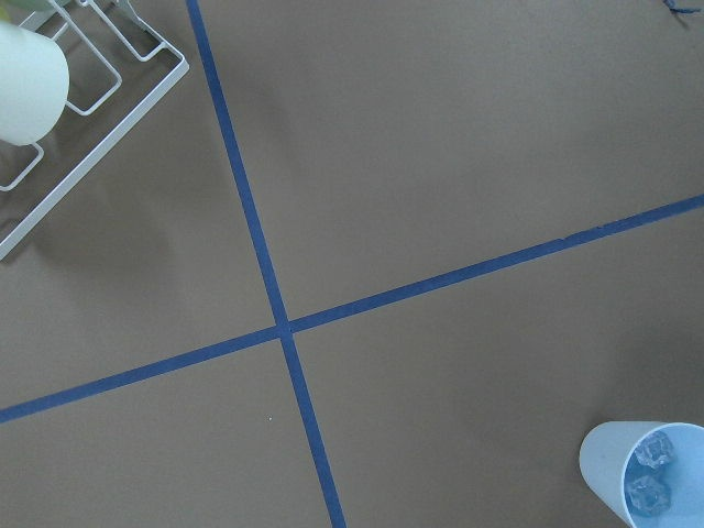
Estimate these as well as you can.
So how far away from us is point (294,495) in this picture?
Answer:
0.382 m
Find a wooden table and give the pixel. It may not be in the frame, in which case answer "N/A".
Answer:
N/A
